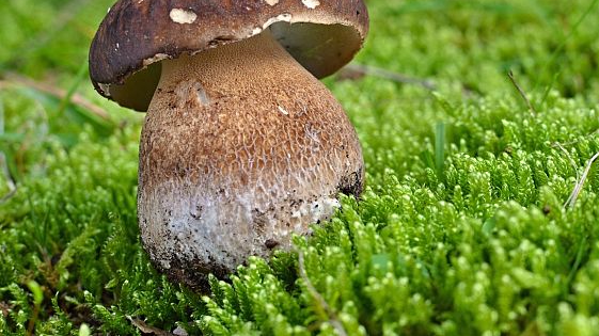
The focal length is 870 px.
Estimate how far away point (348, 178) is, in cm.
30.2
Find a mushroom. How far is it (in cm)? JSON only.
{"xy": [234, 102], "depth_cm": 29.5}
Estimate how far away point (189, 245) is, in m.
0.29
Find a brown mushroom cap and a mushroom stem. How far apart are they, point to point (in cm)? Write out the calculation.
Brown mushroom cap: at (226, 16), depth ≈ 26.8 cm
Mushroom stem: at (238, 158), depth ≈ 28.6 cm
Gap across the image ≈ 4.4 cm
Depth gap = 28.6 − 26.8 = 1.8 cm
Distance = √(gap across the image² + depth gap²) = √(4.4² + 1.8²) = 4.8 cm
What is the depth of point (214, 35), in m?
0.27
